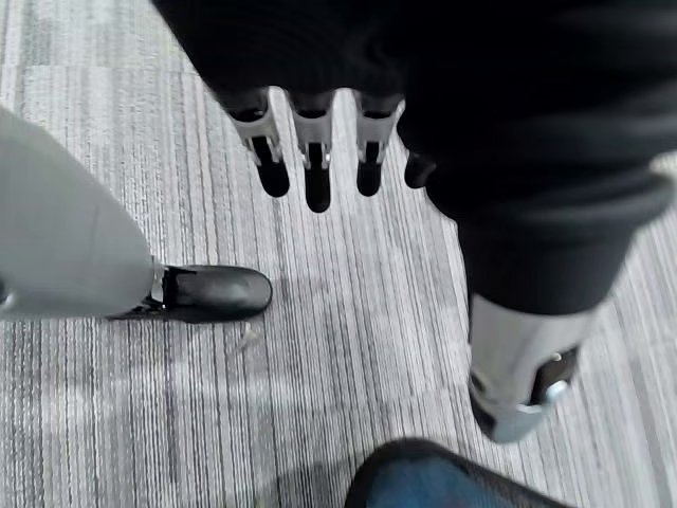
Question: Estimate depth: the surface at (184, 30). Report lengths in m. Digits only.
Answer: 0.064

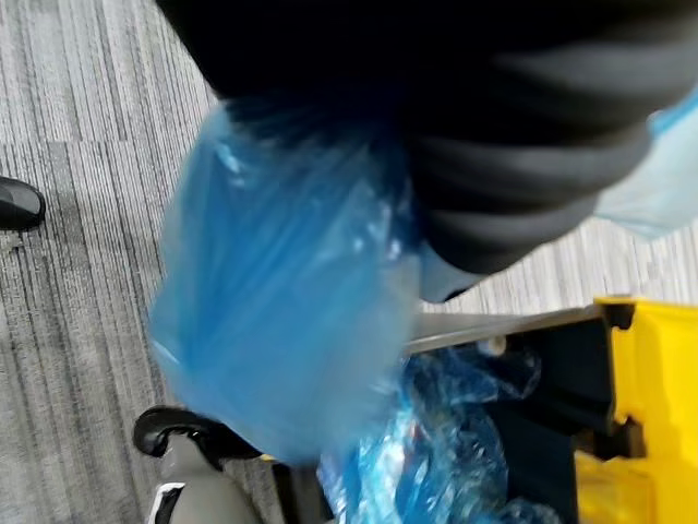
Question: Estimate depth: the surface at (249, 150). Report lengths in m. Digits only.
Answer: 0.086

